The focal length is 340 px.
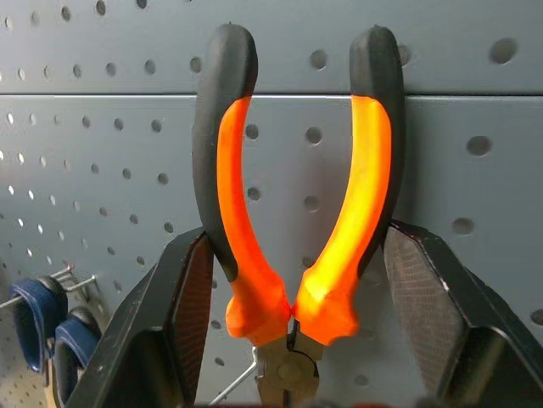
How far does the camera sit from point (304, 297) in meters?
0.092

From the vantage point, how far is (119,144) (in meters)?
0.158

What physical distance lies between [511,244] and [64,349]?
0.210 m

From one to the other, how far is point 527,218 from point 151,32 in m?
0.144

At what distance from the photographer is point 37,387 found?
0.326m

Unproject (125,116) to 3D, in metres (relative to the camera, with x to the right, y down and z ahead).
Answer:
(-0.065, -0.040, 0.151)

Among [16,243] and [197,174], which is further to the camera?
[16,243]

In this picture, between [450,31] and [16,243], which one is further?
[16,243]

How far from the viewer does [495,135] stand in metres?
0.089

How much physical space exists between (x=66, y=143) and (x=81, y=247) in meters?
0.065

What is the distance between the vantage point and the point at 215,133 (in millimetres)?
77

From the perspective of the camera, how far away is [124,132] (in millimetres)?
154

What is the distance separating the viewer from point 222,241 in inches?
3.28

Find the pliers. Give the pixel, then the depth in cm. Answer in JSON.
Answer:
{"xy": [358, 191], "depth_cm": 8.4}

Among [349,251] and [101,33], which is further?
[101,33]

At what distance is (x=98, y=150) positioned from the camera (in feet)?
0.546

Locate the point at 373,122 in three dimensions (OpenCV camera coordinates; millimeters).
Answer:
(25, -20, 81)

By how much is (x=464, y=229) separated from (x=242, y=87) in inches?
3.02
